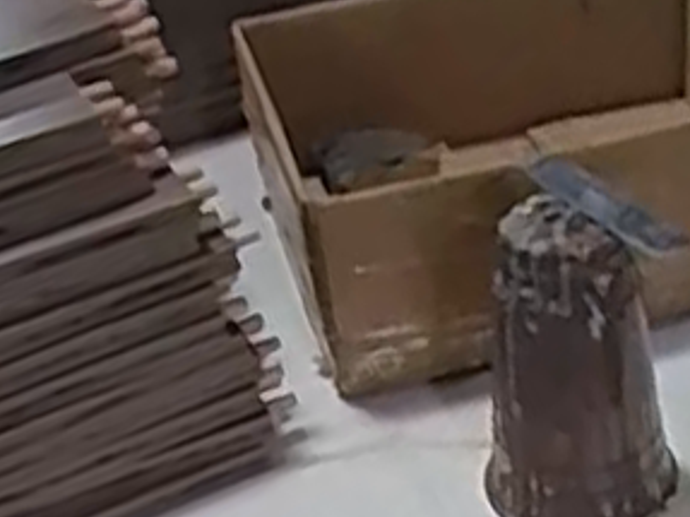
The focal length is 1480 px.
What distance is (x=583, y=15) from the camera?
994 millimetres

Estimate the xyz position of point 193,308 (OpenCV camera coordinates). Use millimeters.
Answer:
(-75, 25, 741)

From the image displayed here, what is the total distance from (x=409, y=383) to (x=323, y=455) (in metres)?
0.07

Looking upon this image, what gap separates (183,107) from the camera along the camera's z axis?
1.07 metres

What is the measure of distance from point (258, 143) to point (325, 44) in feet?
0.27

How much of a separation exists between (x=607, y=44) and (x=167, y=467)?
443 millimetres

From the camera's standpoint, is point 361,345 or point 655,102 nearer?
point 361,345

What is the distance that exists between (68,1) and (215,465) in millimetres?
255

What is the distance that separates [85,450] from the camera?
73.6cm

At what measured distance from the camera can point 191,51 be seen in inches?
40.83

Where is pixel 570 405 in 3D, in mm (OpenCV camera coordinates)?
(104, 67, 675)

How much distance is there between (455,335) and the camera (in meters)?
0.81

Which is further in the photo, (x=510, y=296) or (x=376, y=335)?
(x=376, y=335)

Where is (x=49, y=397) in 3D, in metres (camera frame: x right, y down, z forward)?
(-0.142, 0.067, 0.719)

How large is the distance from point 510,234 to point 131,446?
0.747 feet

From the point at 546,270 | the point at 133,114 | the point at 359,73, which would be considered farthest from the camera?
the point at 359,73

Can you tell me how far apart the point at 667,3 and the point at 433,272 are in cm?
33.2

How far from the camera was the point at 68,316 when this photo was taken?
714 mm

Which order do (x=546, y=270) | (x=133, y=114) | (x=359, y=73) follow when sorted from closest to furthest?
(x=546, y=270) → (x=133, y=114) → (x=359, y=73)

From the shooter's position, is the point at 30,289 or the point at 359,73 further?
the point at 359,73

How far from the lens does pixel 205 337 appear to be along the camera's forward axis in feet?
2.46

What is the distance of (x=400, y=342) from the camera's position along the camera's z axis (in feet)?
2.63

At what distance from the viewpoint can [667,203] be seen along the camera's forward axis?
776 millimetres
